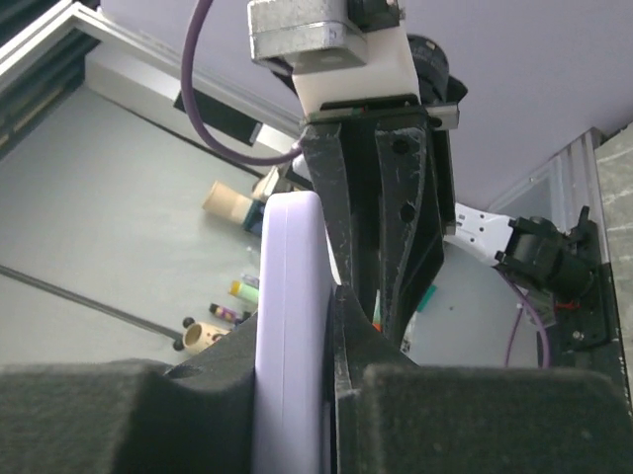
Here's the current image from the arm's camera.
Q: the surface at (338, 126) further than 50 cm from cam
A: No.
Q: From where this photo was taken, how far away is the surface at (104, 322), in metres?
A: Around 2.637 m.
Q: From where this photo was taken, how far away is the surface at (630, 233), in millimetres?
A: Around 565 mm.
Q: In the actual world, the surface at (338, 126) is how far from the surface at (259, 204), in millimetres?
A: Around 3022 mm.
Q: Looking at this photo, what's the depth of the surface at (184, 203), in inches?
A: Around 127.2 in.
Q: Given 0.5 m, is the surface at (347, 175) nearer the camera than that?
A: Yes.
